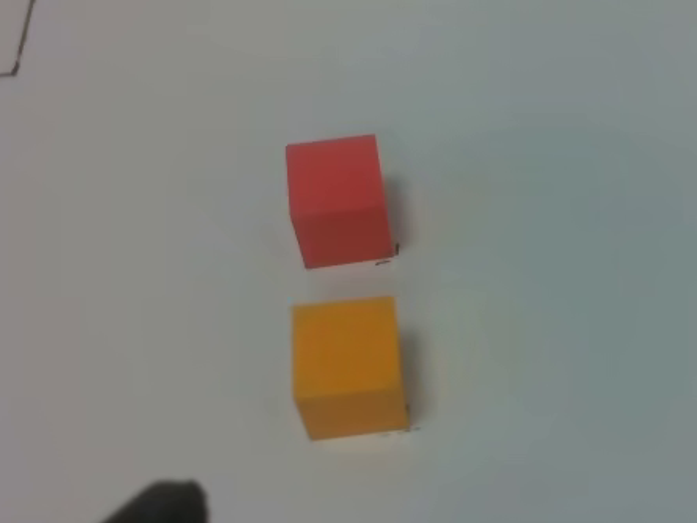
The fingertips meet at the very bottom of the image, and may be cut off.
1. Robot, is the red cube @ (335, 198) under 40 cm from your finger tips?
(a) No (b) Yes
b
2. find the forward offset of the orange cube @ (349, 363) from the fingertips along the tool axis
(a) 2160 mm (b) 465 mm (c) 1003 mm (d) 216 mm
d
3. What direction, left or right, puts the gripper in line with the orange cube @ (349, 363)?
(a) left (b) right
a
